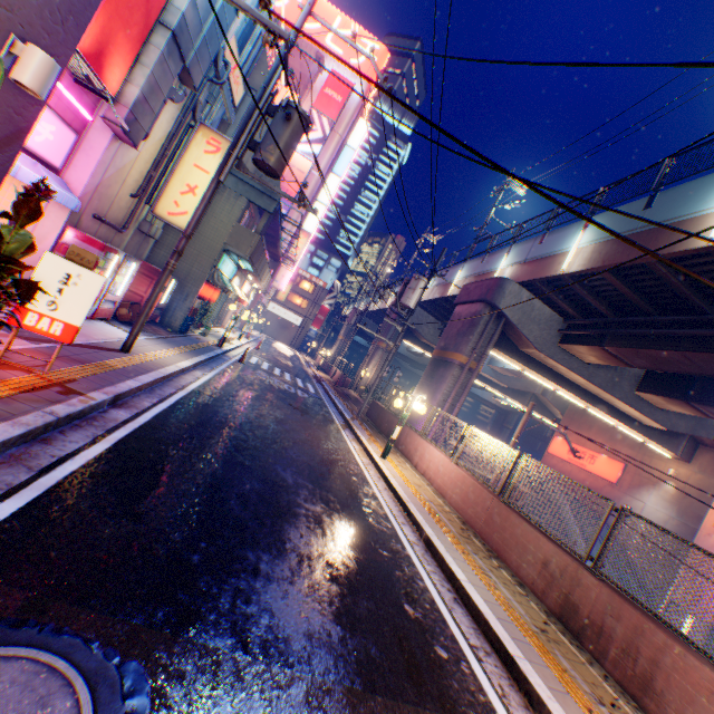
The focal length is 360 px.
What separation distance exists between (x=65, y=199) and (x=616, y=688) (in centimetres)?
1324

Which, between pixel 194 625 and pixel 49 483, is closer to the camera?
pixel 194 625

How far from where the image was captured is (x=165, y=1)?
25.2 feet

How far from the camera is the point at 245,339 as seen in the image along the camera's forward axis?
2889 cm

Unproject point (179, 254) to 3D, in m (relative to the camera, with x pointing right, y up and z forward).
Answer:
(-4.30, 2.47, 8.63)

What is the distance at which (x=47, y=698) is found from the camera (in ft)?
6.69

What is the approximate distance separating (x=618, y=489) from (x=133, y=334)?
30.1 meters

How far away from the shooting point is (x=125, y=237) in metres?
11.3

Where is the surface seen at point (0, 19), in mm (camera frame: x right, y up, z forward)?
(-3522, 3334, 3527)

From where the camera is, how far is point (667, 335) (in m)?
12.9

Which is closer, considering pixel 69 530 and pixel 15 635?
pixel 15 635

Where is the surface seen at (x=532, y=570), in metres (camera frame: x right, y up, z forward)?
(3.38, -4.11, 6.87)

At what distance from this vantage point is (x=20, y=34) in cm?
376

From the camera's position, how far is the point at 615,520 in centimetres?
595

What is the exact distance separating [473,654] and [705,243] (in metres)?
11.3

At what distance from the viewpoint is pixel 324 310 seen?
6431 cm

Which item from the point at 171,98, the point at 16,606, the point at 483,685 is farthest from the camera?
the point at 171,98

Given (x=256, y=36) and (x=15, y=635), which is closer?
(x=15, y=635)

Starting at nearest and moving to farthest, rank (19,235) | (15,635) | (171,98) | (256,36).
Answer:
(15,635), (19,235), (171,98), (256,36)

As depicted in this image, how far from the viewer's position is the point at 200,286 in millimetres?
15477

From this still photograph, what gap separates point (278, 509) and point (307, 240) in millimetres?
36646

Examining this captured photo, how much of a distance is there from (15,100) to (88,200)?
5656 millimetres

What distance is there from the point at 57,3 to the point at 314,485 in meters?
7.59
